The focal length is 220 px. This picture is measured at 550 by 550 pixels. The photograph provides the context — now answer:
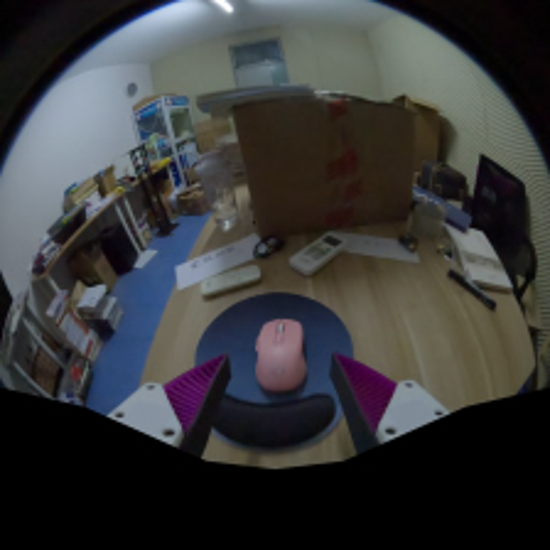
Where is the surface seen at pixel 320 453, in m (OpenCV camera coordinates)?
(0.052, 0.206, 0.176)

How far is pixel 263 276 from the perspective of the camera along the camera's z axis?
1.371 feet

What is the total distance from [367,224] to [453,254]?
0.237 metres

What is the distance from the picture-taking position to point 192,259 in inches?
19.84

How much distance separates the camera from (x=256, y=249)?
1.558 feet

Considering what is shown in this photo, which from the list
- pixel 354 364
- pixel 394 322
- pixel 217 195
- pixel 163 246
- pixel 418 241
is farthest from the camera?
pixel 163 246

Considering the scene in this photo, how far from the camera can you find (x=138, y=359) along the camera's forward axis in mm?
1049

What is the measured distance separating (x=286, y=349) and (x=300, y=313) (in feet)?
0.301

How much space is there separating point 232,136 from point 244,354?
2.980 ft

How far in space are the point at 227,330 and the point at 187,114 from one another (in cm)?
391.9

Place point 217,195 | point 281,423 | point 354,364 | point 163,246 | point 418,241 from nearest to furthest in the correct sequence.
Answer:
point 354,364
point 281,423
point 418,241
point 217,195
point 163,246

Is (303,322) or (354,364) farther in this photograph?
(303,322)

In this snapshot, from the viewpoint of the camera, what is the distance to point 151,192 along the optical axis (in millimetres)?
2080

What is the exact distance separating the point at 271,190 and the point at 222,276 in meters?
0.203

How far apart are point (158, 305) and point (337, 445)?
1.515 m

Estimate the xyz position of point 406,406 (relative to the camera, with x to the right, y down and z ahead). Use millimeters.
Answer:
(60, 61, 70)

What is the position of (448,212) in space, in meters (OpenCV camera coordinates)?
(0.525, -0.188, 0.468)

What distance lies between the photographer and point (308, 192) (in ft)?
1.419

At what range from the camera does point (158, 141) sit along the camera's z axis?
235.7 centimetres

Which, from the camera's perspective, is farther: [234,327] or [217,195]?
[217,195]

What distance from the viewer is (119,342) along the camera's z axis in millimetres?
1155

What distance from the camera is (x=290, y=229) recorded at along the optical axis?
0.493m

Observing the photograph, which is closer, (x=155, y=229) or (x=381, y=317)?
(x=381, y=317)
